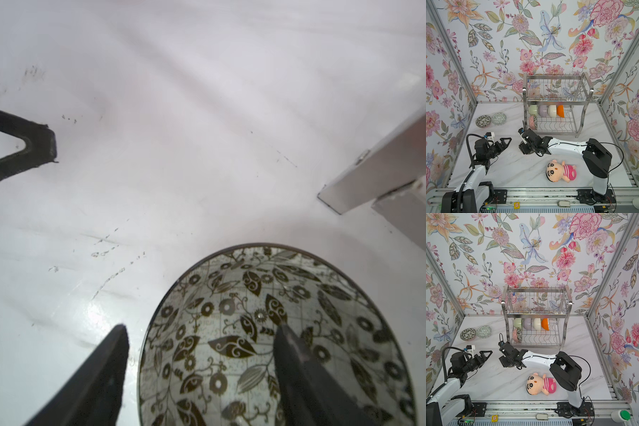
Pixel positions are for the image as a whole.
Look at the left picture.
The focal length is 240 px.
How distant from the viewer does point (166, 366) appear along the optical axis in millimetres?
130

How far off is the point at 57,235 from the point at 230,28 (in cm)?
22.9

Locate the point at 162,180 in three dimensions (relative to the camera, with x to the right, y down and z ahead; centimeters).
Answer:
(-4.1, -2.5, 19.1)

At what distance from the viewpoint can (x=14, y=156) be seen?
0.123 meters

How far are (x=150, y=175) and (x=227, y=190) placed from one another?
6.5 centimetres

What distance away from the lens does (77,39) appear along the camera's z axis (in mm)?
225

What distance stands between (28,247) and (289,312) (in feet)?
0.669

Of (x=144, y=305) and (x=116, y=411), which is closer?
(x=116, y=411)

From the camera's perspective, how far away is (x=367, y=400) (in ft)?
0.403

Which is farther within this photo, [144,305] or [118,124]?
[118,124]

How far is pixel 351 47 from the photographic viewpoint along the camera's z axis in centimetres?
20.2

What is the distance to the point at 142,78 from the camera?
210 millimetres

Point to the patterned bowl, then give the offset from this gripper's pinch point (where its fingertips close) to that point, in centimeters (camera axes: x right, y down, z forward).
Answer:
(254, 287), offset (3.2, -0.2, 5.9)

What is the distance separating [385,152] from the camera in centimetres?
10.7

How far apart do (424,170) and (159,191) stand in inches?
6.17

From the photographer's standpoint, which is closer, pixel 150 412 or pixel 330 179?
pixel 150 412

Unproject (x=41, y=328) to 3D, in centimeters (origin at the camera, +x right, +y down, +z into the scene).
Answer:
(-13.0, 8.1, 17.6)

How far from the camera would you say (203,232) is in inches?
7.13
